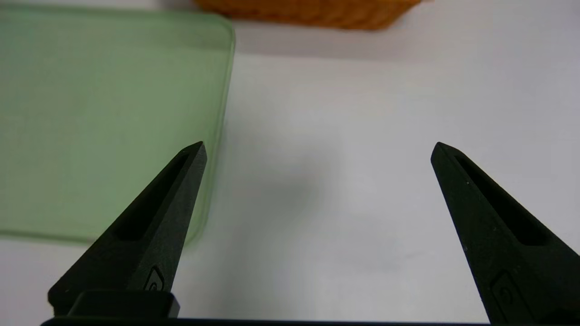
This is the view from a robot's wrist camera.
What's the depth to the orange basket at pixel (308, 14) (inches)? 12.3 inches
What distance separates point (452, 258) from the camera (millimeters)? 276 millimeters
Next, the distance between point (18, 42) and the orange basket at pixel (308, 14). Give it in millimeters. 340 millimeters
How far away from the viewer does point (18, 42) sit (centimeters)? 34.3 centimeters
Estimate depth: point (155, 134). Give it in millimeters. 311 millimeters
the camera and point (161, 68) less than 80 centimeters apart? Yes
